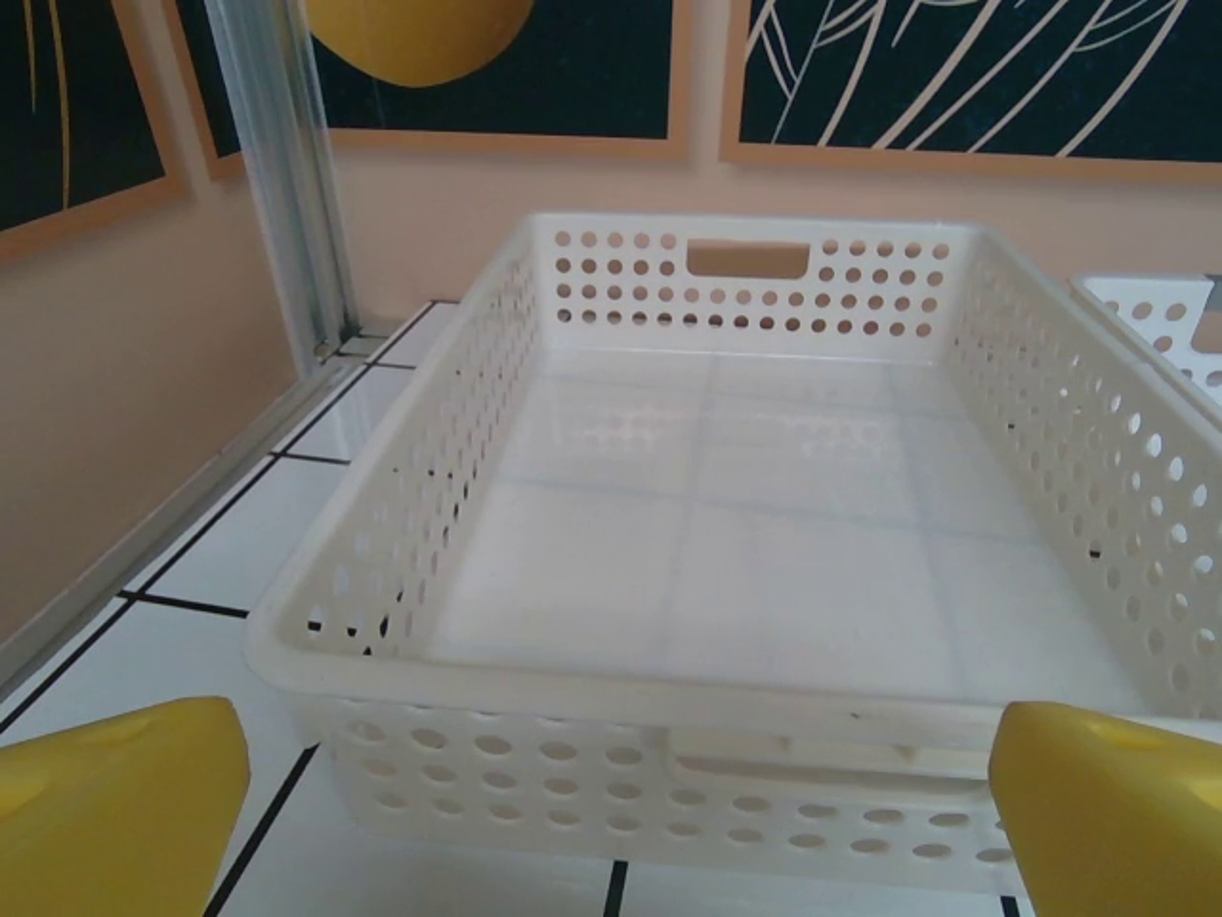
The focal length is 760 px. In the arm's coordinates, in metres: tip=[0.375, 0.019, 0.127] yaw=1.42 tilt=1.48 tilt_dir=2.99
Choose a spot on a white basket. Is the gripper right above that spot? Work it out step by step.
White basket: pixel (739, 543)
Going straight down, the gripper lands: below the image
Error right in the image ≈ 0.051 m
Error up in the image ≈ 0.182 m
Image right, in the arm's axes = (cos(yaw), sin(yaw)) = (cos(1.42), sin(1.42)) = (0.150, 0.989)
Image up, in the arm's axes = (-sin(yaw), cos(yaw)) = (-0.989, 0.150)
Move = error right × image right + error up × image up = 0.051 × (0.150, 0.989) + 0.182 × (-0.989, 0.150) = (-0.172, 0.078) m
New position = tip + move = (0.375, 0.019) + (-0.172, 0.078) = (0.203, 0.097) m
Distance to move = √((-0.172)² + 0.078²) = 0.189 m
Lined up (within 0.02 m)? 0.189 ≥ 0.02, so no
